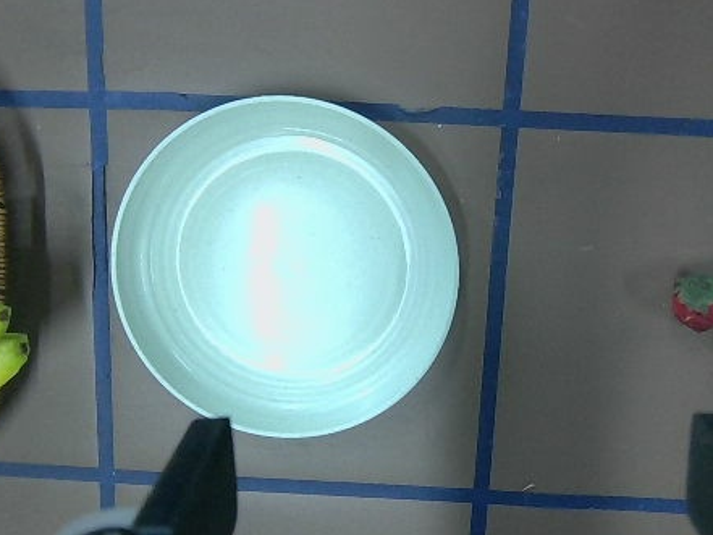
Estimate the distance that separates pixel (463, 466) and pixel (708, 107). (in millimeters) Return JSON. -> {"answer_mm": 260}
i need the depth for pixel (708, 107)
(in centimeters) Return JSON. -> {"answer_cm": 41.4}
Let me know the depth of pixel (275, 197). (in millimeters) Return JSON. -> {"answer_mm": 441}
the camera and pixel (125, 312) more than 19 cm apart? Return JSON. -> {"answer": true}
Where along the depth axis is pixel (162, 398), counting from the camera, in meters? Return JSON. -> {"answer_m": 0.481}
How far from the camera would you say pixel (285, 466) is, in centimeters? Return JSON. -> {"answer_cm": 48.5}
